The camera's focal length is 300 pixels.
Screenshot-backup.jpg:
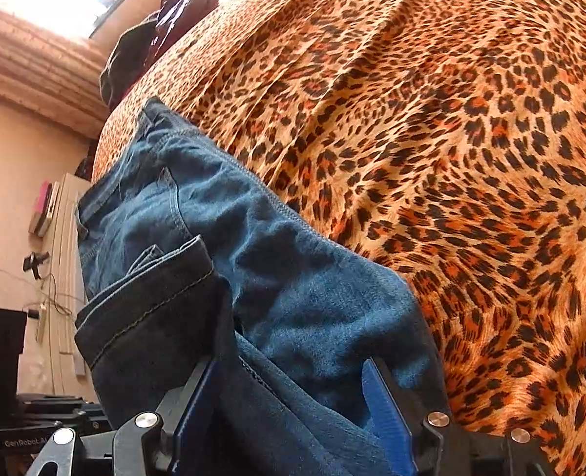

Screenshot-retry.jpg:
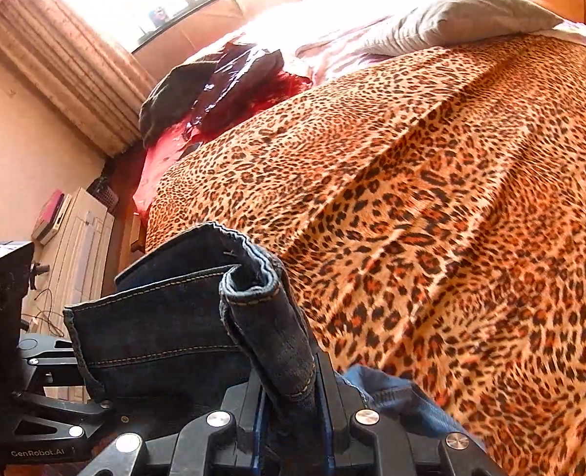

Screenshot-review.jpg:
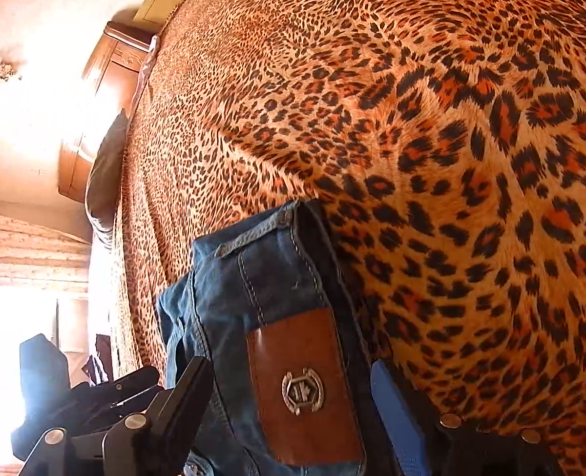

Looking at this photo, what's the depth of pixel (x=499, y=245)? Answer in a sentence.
It's 11.8cm away.
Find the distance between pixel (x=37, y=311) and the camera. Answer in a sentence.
I'd say 203.4cm.
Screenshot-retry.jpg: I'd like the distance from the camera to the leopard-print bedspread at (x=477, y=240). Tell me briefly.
24.8cm.
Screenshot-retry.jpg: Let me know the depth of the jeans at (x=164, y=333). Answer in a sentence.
It's roughly 12.6cm from the lens.
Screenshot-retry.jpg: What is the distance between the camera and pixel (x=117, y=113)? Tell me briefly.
Depth: 224.7cm.
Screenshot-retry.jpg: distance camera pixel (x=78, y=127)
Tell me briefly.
Roughly 223.9cm from the viewpoint.
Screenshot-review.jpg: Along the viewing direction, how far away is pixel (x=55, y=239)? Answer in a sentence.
It's roughly 239.4cm from the lens.
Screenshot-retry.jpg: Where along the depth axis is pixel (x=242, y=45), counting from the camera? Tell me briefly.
Around 90.6cm.
